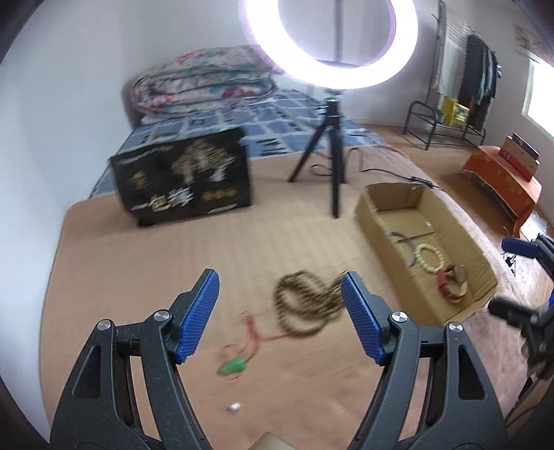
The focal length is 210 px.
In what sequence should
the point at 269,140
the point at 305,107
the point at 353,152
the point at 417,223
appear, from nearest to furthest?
the point at 417,223 < the point at 353,152 < the point at 269,140 < the point at 305,107

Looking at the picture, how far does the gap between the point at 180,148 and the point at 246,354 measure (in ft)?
0.971

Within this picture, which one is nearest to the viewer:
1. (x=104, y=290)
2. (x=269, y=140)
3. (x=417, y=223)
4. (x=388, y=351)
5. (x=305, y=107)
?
(x=388, y=351)

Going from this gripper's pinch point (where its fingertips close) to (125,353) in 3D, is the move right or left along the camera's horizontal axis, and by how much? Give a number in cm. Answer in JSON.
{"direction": "left", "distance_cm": 6.2}

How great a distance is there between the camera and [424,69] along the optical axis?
1.413m

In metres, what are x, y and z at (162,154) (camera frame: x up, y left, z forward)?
(0.098, 0.178, 0.283)

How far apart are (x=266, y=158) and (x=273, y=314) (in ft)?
1.247

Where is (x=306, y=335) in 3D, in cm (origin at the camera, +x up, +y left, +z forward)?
(-14.0, -3.4, 22.6)

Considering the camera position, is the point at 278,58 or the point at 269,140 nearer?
the point at 278,58

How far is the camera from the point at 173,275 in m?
0.280

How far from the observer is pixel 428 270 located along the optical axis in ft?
0.907

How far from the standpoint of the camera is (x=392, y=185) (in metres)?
0.348

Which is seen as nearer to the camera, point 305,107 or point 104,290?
point 104,290

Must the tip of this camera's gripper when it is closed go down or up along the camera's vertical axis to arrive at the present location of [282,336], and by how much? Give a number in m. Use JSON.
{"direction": "down", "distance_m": 0.104}

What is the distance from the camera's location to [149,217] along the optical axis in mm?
332

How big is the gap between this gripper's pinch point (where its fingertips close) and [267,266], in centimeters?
17.2

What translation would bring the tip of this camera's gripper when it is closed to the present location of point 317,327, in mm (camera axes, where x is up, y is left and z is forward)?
(-96, -47, 99)

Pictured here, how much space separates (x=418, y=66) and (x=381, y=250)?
232.7 cm

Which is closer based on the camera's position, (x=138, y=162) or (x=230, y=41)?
(x=138, y=162)

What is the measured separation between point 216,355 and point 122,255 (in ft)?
0.776

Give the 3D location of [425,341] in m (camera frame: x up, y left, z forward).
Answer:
(-0.047, -0.056, 0.057)

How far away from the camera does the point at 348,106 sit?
1.625m

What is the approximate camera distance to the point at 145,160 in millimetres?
279

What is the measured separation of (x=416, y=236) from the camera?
33.0cm

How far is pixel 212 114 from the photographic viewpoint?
0.863 metres

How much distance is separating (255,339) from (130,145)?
85.3 cm

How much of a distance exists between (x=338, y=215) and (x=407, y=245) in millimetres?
138
